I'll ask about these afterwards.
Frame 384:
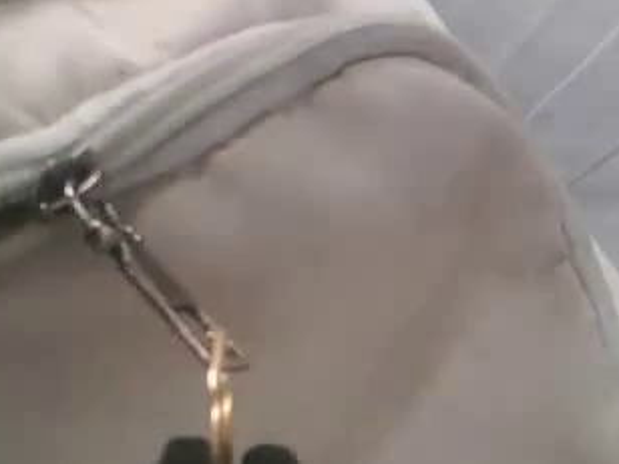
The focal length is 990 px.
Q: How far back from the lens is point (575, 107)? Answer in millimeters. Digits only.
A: 597
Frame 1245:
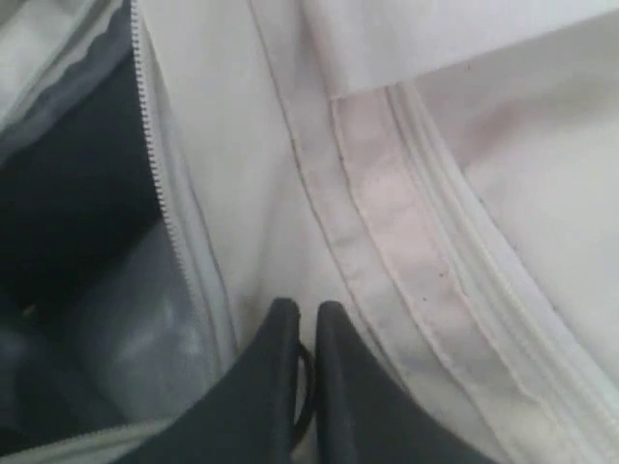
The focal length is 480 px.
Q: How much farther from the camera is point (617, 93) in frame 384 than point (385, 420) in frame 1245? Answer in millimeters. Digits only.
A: 504
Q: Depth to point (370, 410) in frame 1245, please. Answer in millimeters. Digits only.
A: 73
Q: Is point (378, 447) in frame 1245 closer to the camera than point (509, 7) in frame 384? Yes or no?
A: Yes.
